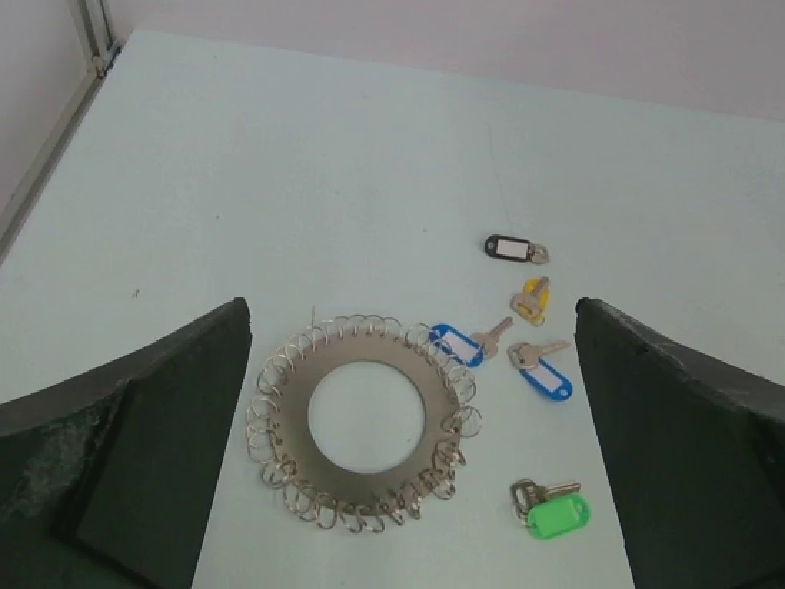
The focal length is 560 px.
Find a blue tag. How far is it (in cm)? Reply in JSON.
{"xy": [468, 352], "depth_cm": 45.3}
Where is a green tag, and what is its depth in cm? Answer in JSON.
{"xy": [564, 513], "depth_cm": 38.2}
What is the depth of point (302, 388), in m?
0.410
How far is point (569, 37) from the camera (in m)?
0.681
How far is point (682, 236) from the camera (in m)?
0.599
